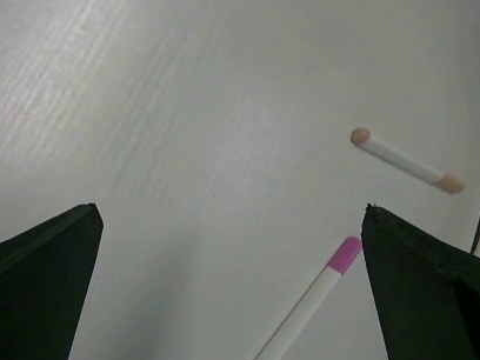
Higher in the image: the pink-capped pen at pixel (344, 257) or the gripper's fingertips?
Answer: the gripper's fingertips
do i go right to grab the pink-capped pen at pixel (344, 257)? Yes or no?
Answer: yes
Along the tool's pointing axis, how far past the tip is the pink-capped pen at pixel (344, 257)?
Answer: 7.6 centimetres
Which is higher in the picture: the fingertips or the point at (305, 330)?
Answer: the fingertips
